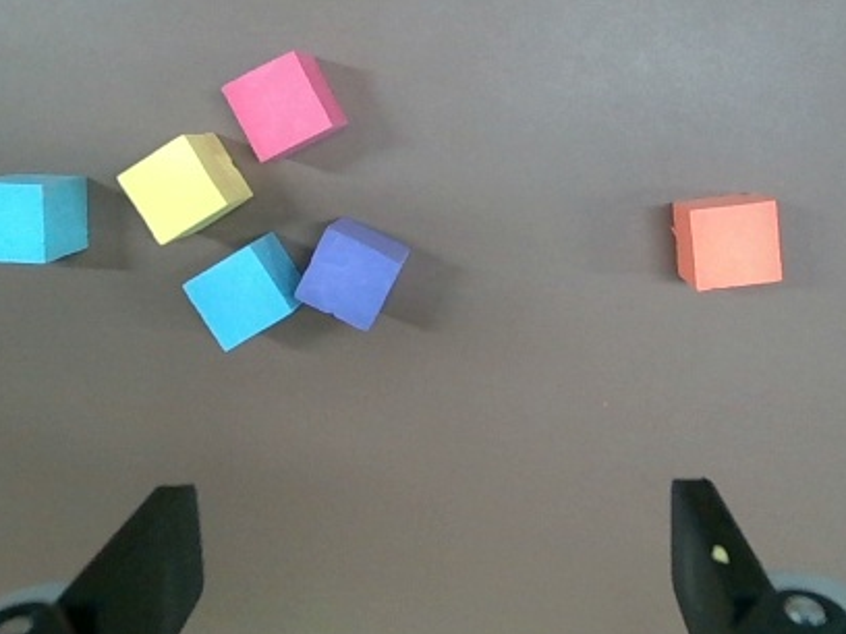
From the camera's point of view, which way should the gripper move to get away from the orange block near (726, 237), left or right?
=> left
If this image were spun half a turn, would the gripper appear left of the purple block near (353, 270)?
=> yes
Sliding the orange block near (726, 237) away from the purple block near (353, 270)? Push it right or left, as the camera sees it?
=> right
